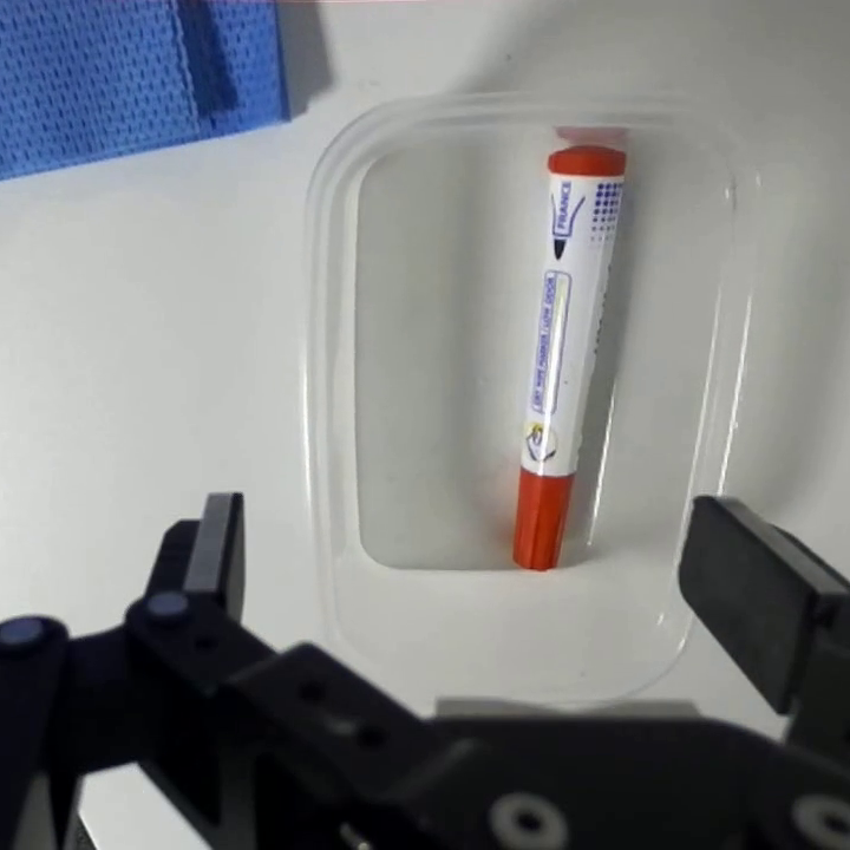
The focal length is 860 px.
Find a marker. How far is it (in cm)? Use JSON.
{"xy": [588, 167], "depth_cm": 24.8}
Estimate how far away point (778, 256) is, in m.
0.27
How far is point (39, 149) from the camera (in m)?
0.25
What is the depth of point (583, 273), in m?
0.26
